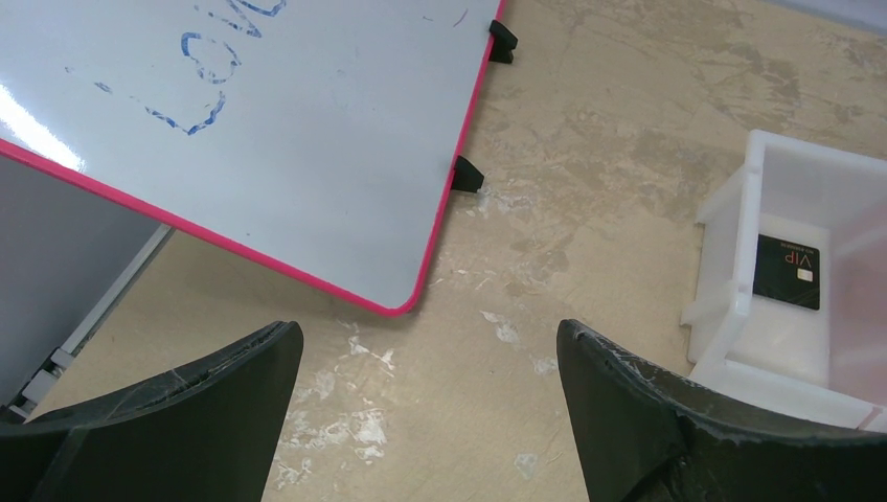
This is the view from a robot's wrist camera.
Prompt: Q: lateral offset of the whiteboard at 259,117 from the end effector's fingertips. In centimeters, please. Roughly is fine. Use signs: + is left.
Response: 10

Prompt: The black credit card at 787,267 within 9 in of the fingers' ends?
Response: no

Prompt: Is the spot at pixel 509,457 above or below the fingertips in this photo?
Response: below

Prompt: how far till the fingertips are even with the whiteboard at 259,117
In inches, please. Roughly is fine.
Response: 6

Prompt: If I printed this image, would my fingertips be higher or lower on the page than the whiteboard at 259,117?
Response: lower

